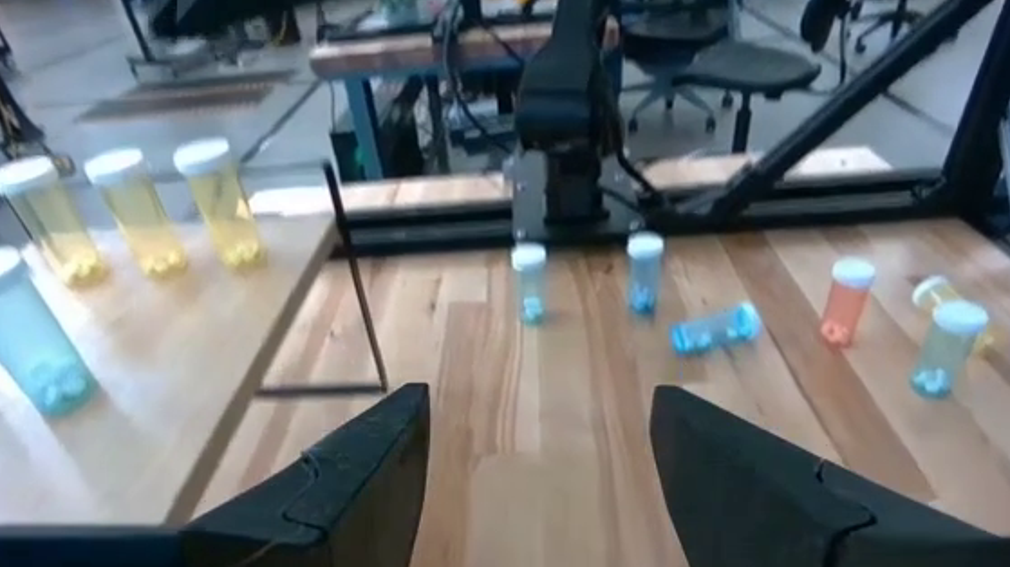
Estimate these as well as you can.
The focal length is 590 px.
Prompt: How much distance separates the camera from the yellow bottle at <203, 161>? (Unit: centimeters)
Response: ~27.7 centimeters

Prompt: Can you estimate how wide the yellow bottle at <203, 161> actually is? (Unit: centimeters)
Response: ~2.3 centimeters

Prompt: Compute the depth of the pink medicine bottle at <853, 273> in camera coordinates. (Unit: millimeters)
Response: ~392 millimeters

